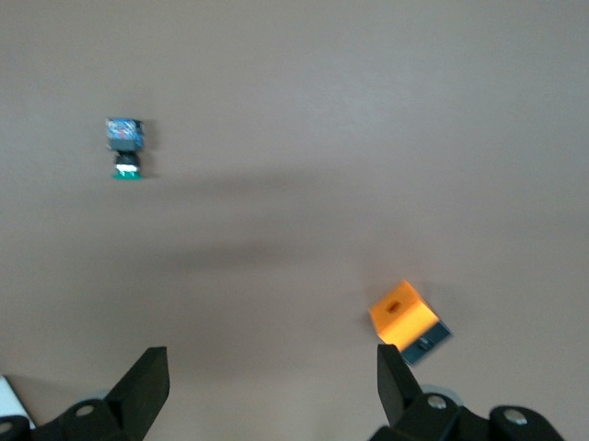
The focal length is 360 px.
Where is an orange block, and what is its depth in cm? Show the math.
Location: (401, 317)
Edge pixels: (378, 335), (422, 299)
Span in the image = √((422 − 378)² + (335 − 299)²) = 57 px
Actual span ≈ 7.4 cm
Distance = focal length × actual span ÷ span in the image = 360 × 7.4 ÷ 57 = 46.7 cm
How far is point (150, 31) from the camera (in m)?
0.45
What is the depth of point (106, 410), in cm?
10.4
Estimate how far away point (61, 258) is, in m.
0.52
